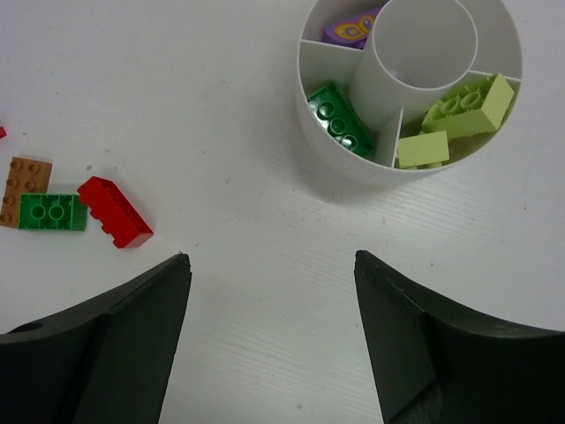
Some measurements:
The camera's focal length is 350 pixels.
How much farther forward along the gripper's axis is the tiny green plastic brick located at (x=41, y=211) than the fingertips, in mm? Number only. 116
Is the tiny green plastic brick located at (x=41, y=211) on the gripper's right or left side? left
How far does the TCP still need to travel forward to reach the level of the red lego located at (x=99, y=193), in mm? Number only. 117
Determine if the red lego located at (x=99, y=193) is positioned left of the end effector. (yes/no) Yes.
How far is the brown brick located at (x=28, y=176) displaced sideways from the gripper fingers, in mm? 224 to the left
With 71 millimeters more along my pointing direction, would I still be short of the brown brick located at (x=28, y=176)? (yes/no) Yes.
